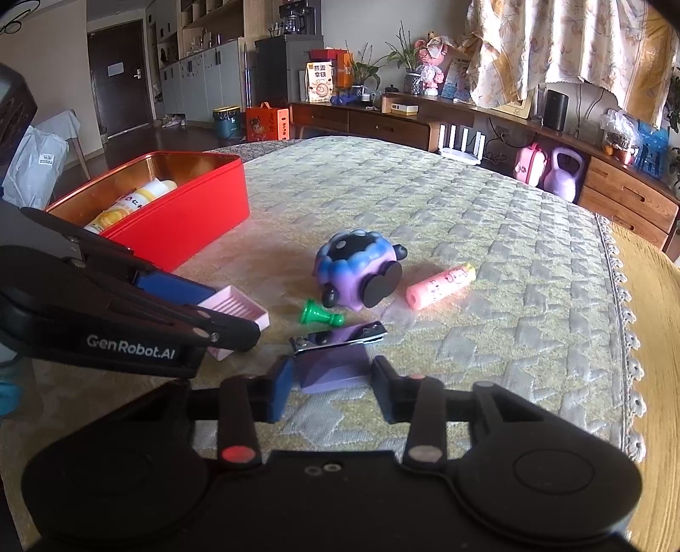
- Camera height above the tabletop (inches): 5.7
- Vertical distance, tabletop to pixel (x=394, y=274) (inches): 1.3
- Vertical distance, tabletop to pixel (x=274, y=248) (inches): 0.0
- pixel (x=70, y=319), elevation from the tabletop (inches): 3.8
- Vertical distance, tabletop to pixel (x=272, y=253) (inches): 0.0
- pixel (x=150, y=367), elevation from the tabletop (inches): 2.5
